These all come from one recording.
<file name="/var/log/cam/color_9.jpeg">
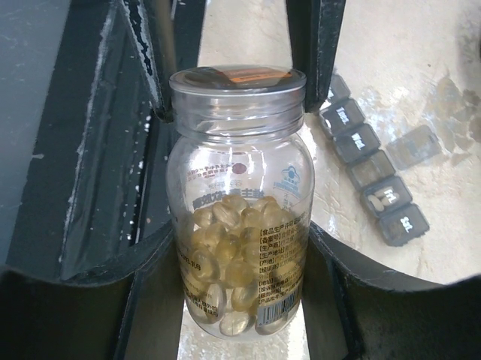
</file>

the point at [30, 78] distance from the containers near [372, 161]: 35.8 centimeters
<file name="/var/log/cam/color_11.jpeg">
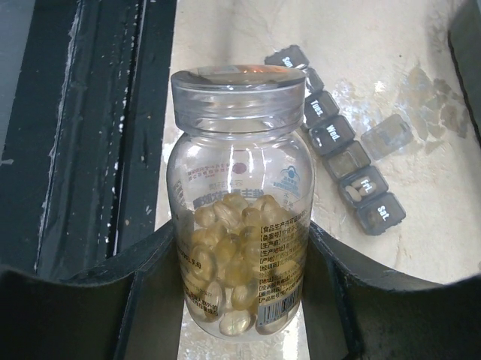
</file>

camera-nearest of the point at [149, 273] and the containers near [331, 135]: the point at [149, 273]
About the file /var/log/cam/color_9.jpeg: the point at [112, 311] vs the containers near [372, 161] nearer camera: the point at [112, 311]
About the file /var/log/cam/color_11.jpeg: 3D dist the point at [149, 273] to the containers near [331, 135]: 23.1 centimeters
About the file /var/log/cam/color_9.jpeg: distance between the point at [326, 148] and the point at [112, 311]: 26.8 centimeters
